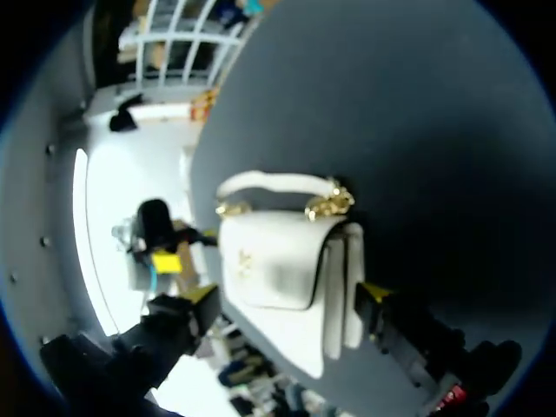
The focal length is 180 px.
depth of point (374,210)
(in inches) about 4.7 inches
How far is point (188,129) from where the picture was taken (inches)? about 98.8 inches
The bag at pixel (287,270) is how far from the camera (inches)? about 4.8 inches
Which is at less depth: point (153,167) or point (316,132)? point (316,132)
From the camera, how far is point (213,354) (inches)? about 89.0 inches
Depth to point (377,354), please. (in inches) about 4.8 inches
